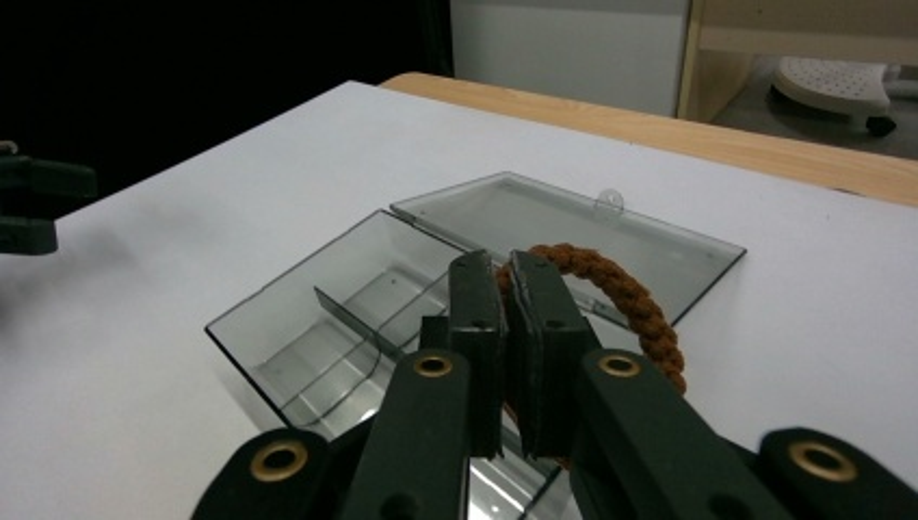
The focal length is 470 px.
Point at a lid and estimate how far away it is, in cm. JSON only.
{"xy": [501, 213], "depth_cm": 34.5}
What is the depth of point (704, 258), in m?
0.277
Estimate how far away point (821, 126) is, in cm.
141.7
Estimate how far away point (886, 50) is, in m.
1.034
